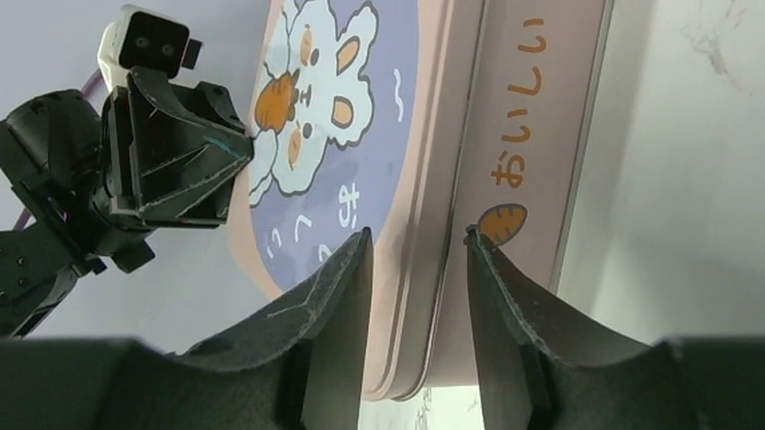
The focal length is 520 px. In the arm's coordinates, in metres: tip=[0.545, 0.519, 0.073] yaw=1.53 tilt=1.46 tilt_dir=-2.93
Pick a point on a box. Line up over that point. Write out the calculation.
Box: at (434, 38)
Where the gripper would land: (418, 244)
Gap right in the picture ≈ 0.031 m
Gap up in the picture ≈ 0.048 m
Picture right, in the arm's axes = (cos(yaw), sin(yaw)) = (cos(1.53), sin(1.53)) = (0.041, 0.999)
Picture up, in the arm's axes = (-sin(yaw), cos(yaw)) = (-0.999, 0.041)
Move = gap right * picture right + gap up * picture up = 0.031 * (0.041, 0.999) + 0.048 * (-0.999, 0.041) = (-0.047, 0.033) m
Target = tip + move = (0.545, 0.519) + (-0.047, 0.033) = (0.498, 0.552) m
Distance to move = sqrt((-0.047)^2 + 0.033^2) = 0.057 m
Lined up to begin with (within 0.02 m)? 0.057 >= 0.02, so no
